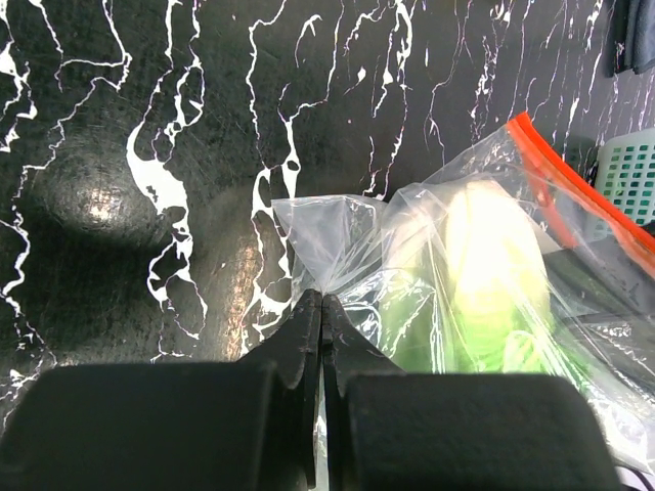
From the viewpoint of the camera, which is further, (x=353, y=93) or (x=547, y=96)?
(x=547, y=96)

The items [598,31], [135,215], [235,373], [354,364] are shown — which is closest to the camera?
[235,373]

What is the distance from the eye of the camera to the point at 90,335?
5.72 inches

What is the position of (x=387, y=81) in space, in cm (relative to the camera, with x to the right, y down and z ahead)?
(3.3, -9.5, 22.5)

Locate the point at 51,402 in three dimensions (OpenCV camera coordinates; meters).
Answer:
(-0.022, 0.012, 0.032)

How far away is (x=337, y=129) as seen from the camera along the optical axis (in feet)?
0.68

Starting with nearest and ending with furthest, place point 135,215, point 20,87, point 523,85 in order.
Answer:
1. point 20,87
2. point 135,215
3. point 523,85

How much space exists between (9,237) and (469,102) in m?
0.28

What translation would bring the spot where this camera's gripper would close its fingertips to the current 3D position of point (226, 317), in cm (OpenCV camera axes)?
(-4.5, 1.2, 3.3)

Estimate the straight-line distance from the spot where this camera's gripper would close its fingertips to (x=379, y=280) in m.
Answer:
0.04

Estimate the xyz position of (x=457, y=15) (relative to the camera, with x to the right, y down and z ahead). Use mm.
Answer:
(84, -152, 257)

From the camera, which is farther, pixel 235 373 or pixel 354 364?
pixel 354 364

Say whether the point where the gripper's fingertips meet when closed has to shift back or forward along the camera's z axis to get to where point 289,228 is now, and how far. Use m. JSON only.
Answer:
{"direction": "forward", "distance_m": 0.046}

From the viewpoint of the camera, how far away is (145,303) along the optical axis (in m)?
0.16

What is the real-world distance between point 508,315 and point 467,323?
21 millimetres

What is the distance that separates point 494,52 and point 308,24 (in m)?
0.18

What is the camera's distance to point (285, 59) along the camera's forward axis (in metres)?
0.18

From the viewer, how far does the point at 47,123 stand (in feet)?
0.41

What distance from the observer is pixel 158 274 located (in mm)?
158

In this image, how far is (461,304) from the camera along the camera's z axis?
18.6 centimetres

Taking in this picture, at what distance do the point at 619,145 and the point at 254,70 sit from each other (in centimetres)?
48.9

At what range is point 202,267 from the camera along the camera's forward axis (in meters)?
0.17

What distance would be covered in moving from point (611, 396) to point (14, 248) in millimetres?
240

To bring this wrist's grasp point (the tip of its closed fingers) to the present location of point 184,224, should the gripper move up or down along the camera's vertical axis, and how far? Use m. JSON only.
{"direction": "up", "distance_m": 0.029}

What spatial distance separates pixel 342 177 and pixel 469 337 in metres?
0.10

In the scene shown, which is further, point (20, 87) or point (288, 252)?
point (288, 252)

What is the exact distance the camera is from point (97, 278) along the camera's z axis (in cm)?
14.3
